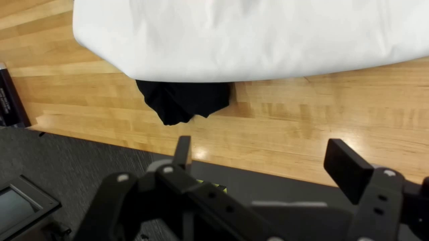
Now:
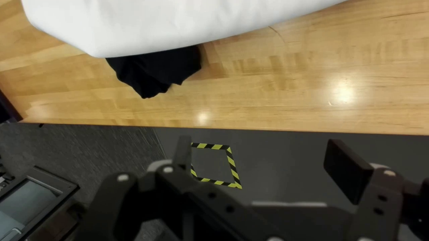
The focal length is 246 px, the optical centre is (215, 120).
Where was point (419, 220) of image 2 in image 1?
on the gripper
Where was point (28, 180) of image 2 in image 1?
[11, 189]
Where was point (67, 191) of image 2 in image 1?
[47, 208]
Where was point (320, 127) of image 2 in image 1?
hidden
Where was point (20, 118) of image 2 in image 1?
[29, 124]
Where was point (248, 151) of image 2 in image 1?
[245, 195]
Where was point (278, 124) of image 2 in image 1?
[296, 173]
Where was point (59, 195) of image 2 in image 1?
[38, 211]
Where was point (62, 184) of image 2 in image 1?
[44, 199]
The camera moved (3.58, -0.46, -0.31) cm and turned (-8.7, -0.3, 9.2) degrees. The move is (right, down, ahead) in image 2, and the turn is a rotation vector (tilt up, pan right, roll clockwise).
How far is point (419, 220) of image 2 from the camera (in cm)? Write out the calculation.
Match in image 1: it moves with the camera, so can't triangulate
Depth ≈ 11.2 cm
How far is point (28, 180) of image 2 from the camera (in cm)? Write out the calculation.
Match in image 1: (11, 189)
Lens distortion: small
Without the rotation = (11, 189) rotated by (8.7, 0.3, -9.2) degrees = (31, 180)
Shift in x = 31 - 28 = 3 px, too small to triangulate
Depth ≈ 383.3 cm
